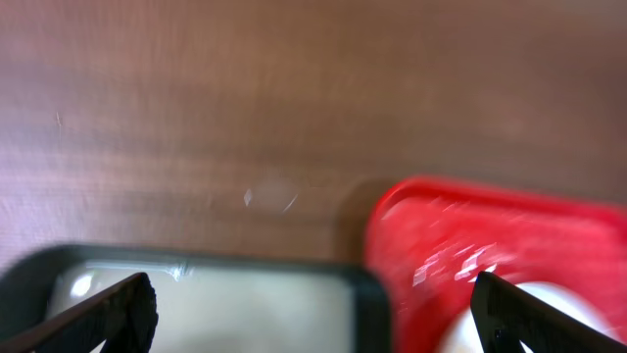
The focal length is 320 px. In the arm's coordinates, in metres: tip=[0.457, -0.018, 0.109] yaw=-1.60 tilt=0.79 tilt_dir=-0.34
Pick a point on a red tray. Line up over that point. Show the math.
Red tray: pixel (454, 229)
Where the gripper would land: (257, 280)
Error right in the picture ≈ 0.155 m
Error up in the picture ≈ 0.039 m
Picture right, in the arm's axes = (cos(yaw), sin(yaw)) = (cos(-1.60), sin(-1.60)) = (-0.029, -1.000)
Picture up, in the arm's axes = (-sin(yaw), cos(yaw)) = (1.000, -0.029)
Move = error right * picture right + error up * picture up = 0.155 * (-0.029, -1.000) + 0.039 * (1.000, -0.029) = (0.035, -0.156) m
New position = tip + move = (0.457, -0.018) + (0.035, -0.156) = (0.492, -0.174) m
Distance to move = sqrt(0.035^2 + (-0.156)^2) = 0.160 m
Lined up before the move (within 0.02 m)? 0.160 >= 0.02, so no
